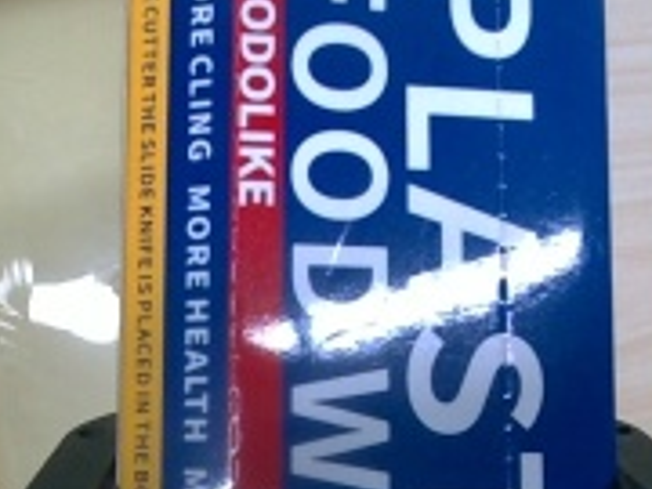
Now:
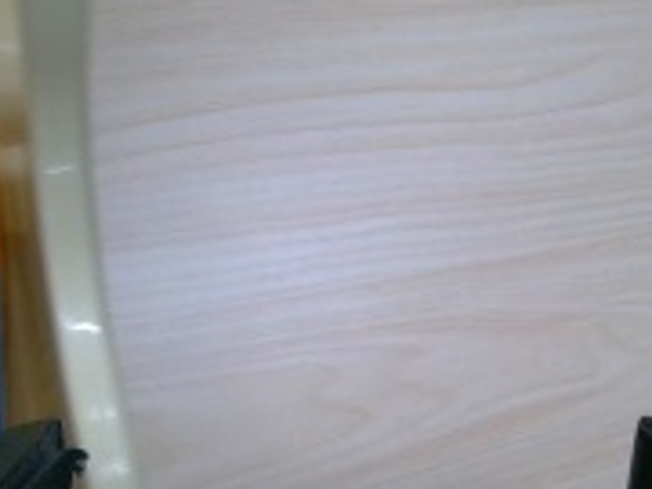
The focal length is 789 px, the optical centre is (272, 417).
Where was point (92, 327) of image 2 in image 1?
hidden
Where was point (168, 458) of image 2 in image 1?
hidden
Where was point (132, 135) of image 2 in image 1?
hidden
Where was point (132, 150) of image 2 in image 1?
hidden
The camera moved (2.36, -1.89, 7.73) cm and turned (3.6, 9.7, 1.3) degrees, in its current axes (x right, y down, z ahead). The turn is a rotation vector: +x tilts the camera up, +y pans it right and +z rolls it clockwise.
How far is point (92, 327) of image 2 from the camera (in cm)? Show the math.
Same point in image 1: hidden, so can't triangulate
Depth ≈ 15.5 cm
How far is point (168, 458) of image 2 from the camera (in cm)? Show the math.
Same point in image 1: hidden, so can't triangulate
Depth ≈ 30.0 cm
